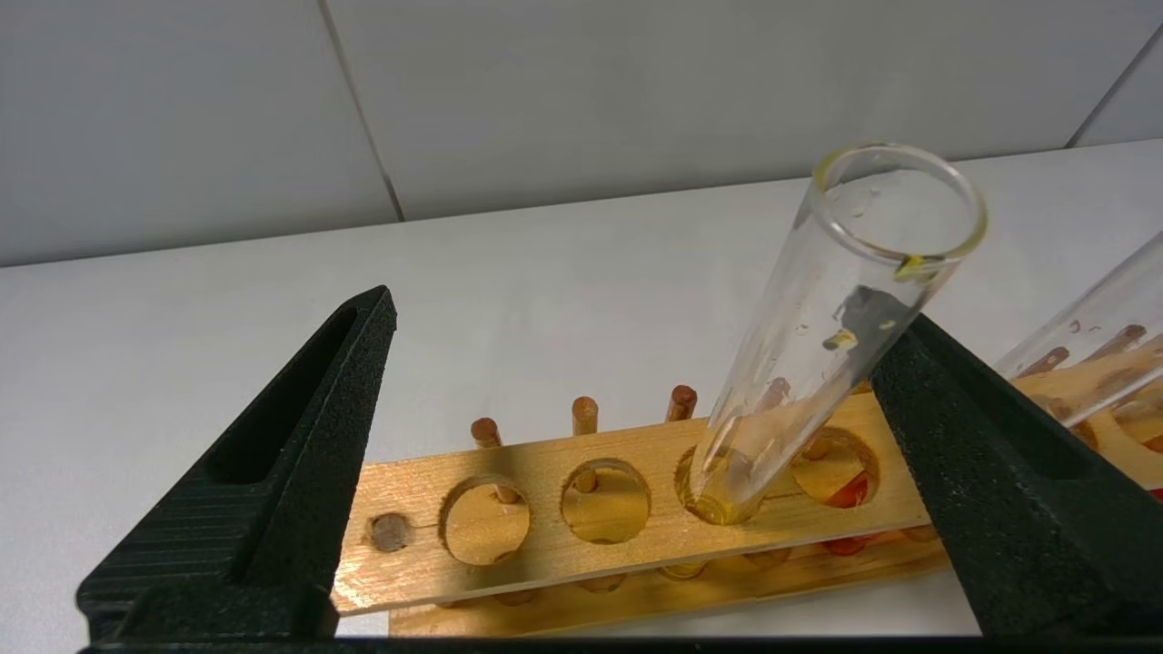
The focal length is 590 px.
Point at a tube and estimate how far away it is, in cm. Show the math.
Pixel: (1104, 334)
Edge pixels: (1077, 299), (1146, 385)
Span in pixels = sqrt((1146 - 1077)^2 + (385 - 299)^2) = 110 px
Actual span: about 1.9 cm
Depth = focal length * actual span / span in pixels = 590 * 1.9 / 110 = 10.2 cm
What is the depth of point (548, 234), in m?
0.323
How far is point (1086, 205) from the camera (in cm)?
32.7
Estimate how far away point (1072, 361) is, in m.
0.112
